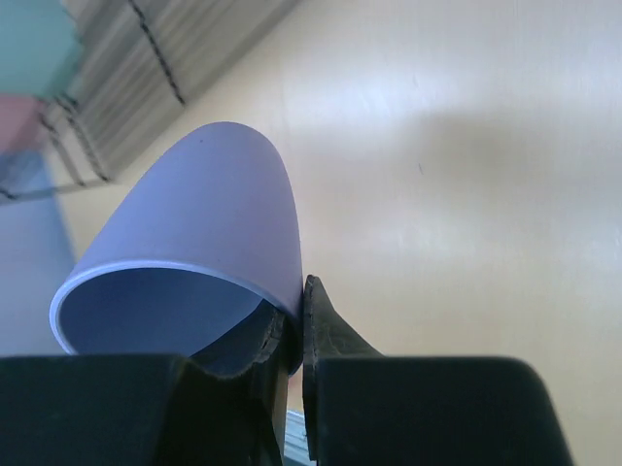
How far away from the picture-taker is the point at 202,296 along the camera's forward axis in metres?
0.17

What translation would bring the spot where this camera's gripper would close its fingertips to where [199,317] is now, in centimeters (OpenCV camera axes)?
(-4.2, 1.5, 1.1)

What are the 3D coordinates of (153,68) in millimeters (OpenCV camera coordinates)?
(-193, -202, 459)

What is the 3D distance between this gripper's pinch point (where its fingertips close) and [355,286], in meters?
0.27

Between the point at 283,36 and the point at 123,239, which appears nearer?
the point at 123,239

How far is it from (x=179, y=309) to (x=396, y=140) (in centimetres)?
25.1

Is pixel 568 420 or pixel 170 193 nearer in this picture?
pixel 170 193

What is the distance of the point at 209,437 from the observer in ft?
0.14

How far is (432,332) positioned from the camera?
0.38m

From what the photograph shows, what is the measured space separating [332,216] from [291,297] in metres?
0.29

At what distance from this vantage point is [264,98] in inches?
15.55

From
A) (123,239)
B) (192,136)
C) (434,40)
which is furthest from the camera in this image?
(434,40)

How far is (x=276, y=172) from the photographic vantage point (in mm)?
158

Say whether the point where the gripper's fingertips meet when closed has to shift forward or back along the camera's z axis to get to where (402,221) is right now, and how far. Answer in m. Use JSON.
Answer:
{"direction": "forward", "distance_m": 0.213}

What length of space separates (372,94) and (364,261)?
0.533 feet

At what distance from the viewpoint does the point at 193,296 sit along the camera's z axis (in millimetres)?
164

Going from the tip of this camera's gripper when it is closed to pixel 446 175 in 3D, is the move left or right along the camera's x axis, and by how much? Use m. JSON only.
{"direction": "right", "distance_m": 0.119}

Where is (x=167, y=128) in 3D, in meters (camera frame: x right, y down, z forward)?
(-0.183, -0.135, 0.481)

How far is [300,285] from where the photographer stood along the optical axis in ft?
0.42

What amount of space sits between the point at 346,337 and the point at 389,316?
1.084 ft

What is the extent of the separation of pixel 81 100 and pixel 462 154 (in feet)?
1.76

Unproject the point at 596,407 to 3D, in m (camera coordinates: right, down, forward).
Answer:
(0.243, 0.147, 0.326)

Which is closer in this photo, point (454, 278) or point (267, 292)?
point (267, 292)

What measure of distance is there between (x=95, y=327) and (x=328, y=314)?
83 millimetres

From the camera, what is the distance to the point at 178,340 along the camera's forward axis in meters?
0.15

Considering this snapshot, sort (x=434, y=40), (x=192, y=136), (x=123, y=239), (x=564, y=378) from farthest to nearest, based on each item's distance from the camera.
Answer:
1. (x=564, y=378)
2. (x=434, y=40)
3. (x=192, y=136)
4. (x=123, y=239)

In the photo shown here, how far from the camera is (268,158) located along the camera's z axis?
0.16 metres
